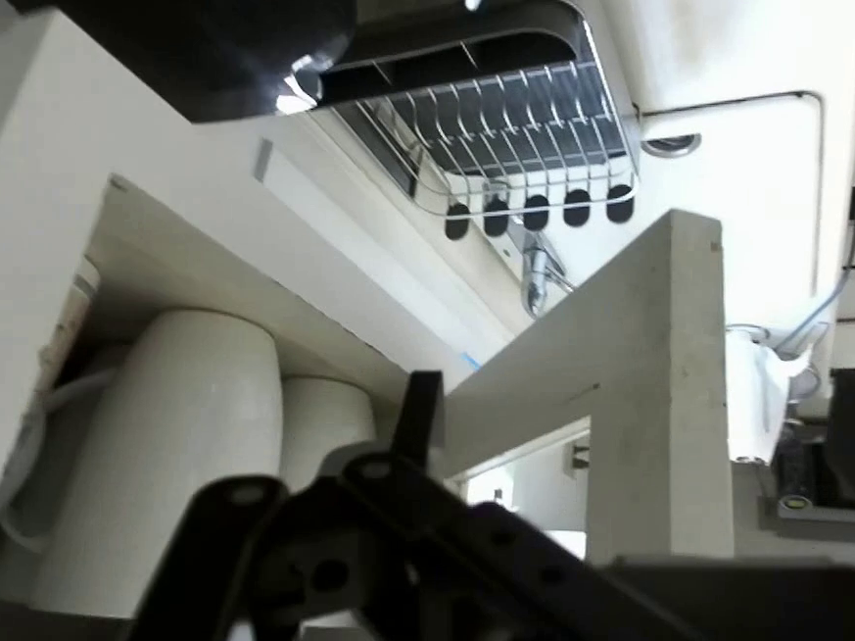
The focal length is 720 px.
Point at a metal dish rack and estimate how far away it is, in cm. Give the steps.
Position in the image: (504, 142)
Edge pixels: (404, 176), (624, 136)
Size in pixels = √((624 - 404)² + (176 - 136)²) = 224 px
Physical size ≈ 29.1 cm
Depth = focal length × physical size / size in pixels = 720 × 29.1 / 224 = 93.5 cm
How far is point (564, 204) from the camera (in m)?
0.94
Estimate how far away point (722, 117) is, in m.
0.91
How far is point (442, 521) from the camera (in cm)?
9.5
